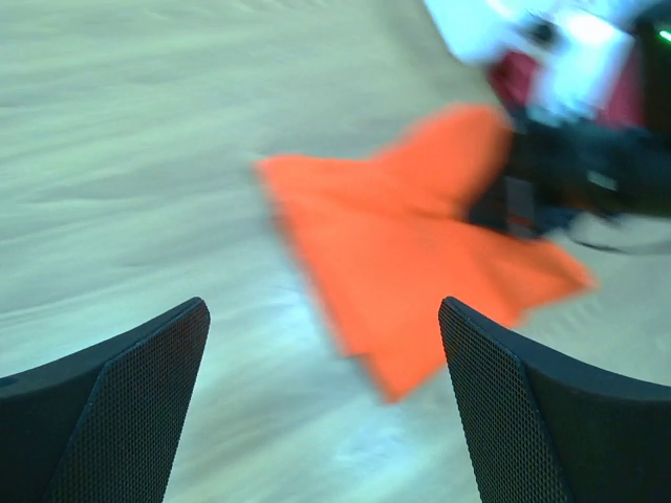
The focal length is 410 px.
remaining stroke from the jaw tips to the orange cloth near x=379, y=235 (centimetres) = 18
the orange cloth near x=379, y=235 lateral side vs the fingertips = right
